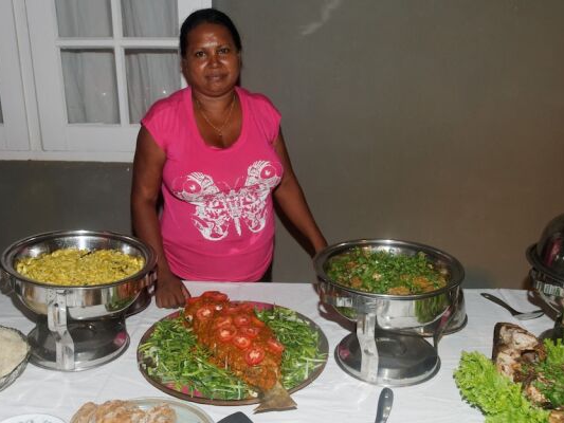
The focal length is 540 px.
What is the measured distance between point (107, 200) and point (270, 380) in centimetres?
257

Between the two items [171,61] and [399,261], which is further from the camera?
[171,61]

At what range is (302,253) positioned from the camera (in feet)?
13.0

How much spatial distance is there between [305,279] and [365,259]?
2.08m

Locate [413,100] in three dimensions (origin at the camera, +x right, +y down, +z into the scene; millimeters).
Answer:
(880, -741, 3645)

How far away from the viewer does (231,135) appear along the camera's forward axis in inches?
102

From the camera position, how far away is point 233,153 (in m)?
2.53

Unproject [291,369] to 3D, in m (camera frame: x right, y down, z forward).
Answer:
(0.03, 0.52, 1.79)

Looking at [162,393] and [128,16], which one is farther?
[128,16]

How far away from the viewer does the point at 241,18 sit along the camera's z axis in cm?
347

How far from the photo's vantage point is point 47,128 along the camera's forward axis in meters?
3.74

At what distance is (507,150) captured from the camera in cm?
374

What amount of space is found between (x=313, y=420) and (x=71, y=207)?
9.37 feet

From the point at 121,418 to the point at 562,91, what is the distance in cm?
344

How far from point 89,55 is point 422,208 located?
2.55 meters

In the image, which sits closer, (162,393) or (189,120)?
(162,393)

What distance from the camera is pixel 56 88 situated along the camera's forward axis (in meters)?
3.67

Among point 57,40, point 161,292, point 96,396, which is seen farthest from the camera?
point 57,40

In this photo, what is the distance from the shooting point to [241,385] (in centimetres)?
168

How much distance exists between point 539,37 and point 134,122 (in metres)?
2.77

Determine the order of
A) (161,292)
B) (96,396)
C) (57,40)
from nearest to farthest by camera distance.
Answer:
(96,396)
(161,292)
(57,40)

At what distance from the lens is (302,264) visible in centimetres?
401

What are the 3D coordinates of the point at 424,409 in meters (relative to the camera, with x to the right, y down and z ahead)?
(0.43, 0.60, 1.65)
